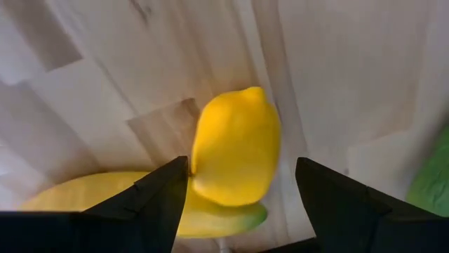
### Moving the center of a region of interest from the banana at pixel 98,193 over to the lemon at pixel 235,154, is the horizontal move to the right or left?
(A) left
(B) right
B

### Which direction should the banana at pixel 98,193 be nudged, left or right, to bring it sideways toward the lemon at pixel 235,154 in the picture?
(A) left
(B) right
B

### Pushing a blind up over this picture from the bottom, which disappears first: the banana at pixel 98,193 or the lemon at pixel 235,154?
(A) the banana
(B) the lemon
A

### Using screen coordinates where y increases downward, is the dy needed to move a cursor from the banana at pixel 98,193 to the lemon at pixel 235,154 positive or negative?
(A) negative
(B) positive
A

